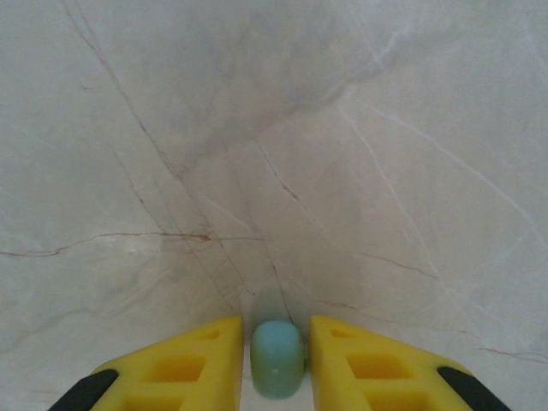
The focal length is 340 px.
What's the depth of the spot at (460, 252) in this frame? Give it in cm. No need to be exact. roughly 9 centimeters
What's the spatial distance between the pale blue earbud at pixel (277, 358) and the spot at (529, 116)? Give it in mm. roughly 82 millimeters
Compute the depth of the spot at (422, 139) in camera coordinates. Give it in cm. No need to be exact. roughly 7 centimeters
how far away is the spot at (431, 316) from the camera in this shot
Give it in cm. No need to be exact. roughly 10 centimeters
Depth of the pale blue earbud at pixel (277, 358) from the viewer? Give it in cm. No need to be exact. roughly 9 centimeters
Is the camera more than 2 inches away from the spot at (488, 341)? yes
